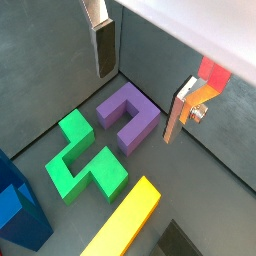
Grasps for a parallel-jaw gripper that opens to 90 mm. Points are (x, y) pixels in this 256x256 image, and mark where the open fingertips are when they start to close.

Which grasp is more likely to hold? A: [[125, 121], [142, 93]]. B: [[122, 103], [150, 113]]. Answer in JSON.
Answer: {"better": "A", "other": "too_narrow"}

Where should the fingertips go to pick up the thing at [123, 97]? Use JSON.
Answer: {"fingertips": [[125, 119], [161, 135]]}

